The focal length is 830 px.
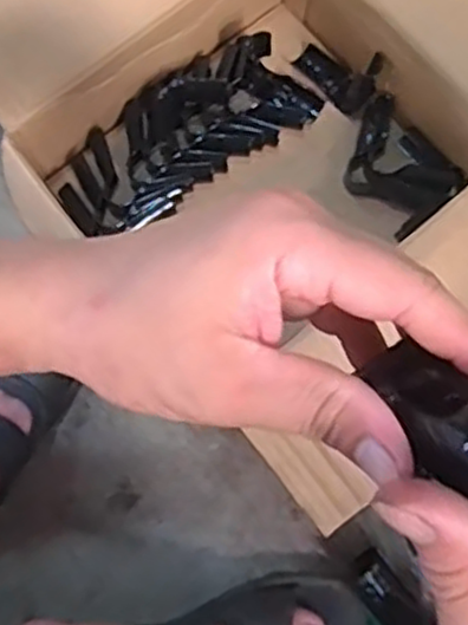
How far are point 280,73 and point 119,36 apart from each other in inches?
7.26

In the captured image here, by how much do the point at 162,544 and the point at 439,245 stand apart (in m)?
0.34

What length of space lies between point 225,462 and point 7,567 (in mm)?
202

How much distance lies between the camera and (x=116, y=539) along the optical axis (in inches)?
29.10

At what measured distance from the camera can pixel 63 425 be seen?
0.75 m

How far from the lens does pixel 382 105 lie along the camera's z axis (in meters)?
0.77

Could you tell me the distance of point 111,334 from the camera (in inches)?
10.49

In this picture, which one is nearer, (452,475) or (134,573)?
(452,475)

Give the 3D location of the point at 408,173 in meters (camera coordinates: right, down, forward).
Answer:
(0.159, -0.127, 0.746)

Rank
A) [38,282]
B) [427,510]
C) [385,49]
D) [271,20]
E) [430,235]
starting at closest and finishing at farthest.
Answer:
[427,510] → [38,282] → [430,235] → [385,49] → [271,20]

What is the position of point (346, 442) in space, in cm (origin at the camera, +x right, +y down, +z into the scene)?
(3.4, 3.9, 26.3)

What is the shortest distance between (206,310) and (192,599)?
527mm

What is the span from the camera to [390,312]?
26.0 cm

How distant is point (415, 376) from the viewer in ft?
0.91

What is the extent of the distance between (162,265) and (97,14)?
17.97 inches

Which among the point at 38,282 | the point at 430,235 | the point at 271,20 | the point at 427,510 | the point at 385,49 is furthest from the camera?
the point at 271,20

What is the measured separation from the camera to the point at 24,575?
0.74 m

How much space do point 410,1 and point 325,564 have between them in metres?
0.48

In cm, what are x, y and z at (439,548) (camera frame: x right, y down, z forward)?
(5.5, 6.3, 23.9)

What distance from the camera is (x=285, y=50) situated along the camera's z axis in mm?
787

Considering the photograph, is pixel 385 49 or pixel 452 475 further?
pixel 385 49

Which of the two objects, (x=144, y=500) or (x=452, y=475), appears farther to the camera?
(x=144, y=500)

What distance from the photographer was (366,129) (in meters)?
0.77
